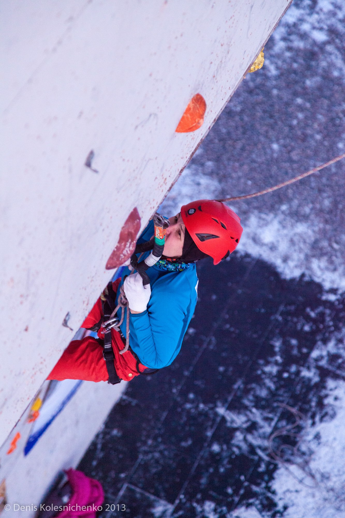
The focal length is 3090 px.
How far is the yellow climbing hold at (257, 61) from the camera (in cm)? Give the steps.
Opposite edges: (262, 49), (248, 71)
Physical size: about 9.2 cm
Apparent size = sqrt((262 - 248)^2 + (71 - 49)^2) = 26 px
Depth = focal length * physical size / apparent size = 3090 * 9.2 / 26 = 1093.4 cm
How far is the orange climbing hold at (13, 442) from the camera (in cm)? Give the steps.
Opposite edges: (18, 431), (9, 454)
Physical size: about 8.7 cm
Apparent size = sqrt((18 - 9)^2 + (454 - 431)^2) = 25 px
Depth = focal length * physical size / apparent size = 3090 * 8.7 / 25 = 1075.3 cm
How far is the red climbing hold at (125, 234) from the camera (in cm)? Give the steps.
Opposite edges: (136, 208), (110, 269)
Physical size: about 22.2 cm
Apparent size = sqrt((136 - 110)^2 + (269 - 208)^2) = 66 px
Depth = focal length * physical size / apparent size = 3090 * 22.2 / 66 = 1039.4 cm
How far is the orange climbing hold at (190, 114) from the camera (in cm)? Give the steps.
Opposite edges: (199, 93), (179, 132)
Physical size: about 14.6 cm
Apparent size = sqrt((199 - 179)^2 + (132 - 93)^2) = 44 px
Depth = focal length * physical size / apparent size = 3090 * 14.6 / 44 = 1025.3 cm
